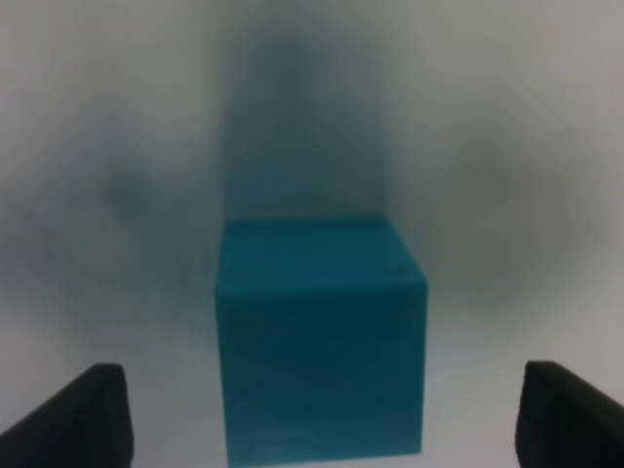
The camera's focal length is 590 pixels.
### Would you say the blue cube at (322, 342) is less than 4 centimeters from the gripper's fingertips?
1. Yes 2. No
1

